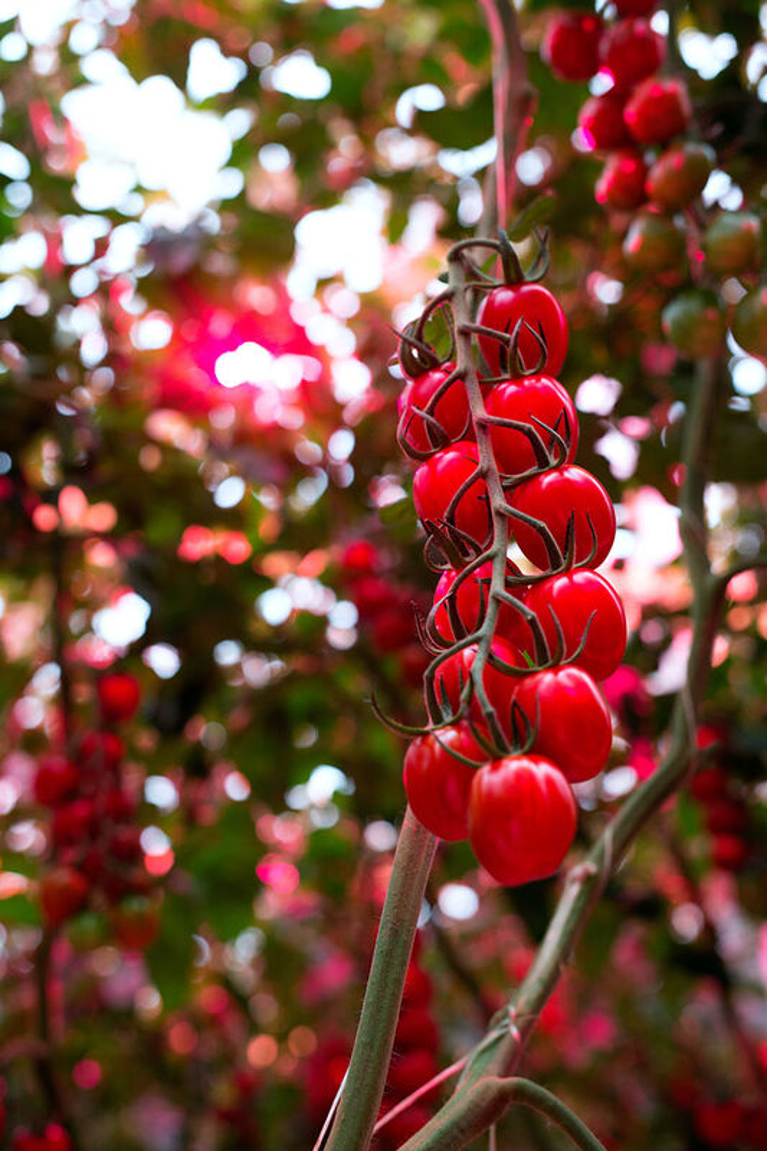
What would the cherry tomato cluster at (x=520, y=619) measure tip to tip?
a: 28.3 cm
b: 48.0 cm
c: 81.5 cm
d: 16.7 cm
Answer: d
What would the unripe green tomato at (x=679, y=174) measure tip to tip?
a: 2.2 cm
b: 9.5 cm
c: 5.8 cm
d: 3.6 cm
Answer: d
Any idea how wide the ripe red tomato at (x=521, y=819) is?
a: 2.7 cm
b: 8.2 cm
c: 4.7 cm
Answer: a
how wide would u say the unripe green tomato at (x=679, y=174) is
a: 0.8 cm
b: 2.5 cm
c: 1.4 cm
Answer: b
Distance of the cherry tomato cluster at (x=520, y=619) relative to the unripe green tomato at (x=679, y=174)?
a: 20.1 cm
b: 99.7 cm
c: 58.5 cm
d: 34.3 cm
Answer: d
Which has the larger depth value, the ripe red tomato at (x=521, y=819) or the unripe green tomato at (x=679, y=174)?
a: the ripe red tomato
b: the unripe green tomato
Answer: b
